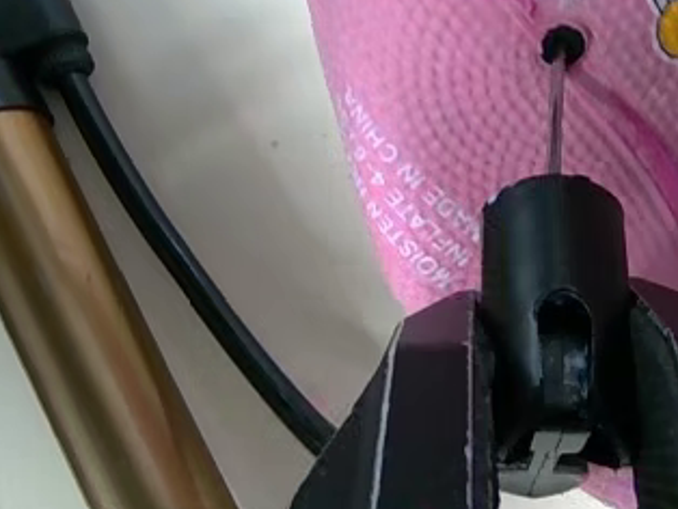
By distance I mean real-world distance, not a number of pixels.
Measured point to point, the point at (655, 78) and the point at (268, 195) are 4.6 in apart.
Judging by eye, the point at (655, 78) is 4.5 in from the camera.
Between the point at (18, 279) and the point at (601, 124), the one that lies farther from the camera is the point at (18, 279).
